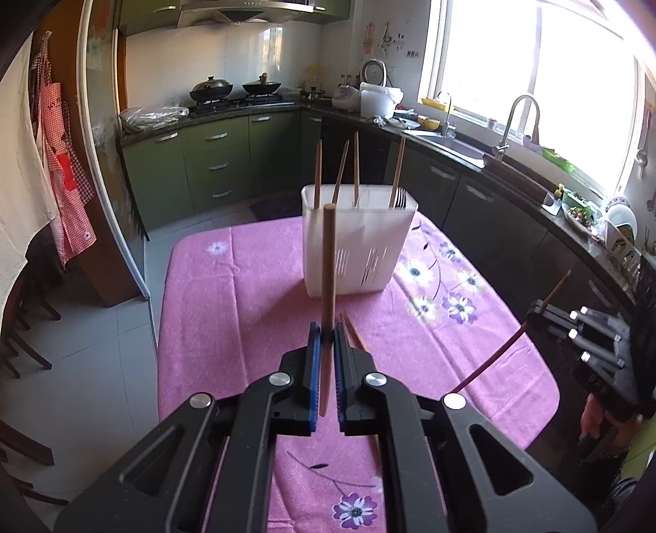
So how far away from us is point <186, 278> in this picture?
The range from the camera to point <186, 278> is 0.395m.
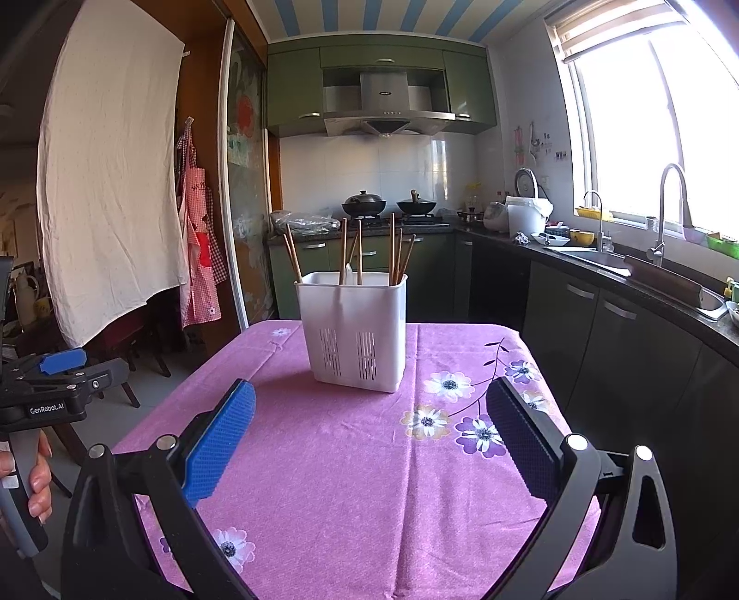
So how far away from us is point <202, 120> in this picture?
The range from the camera to point <202, 120> is 1.036m.
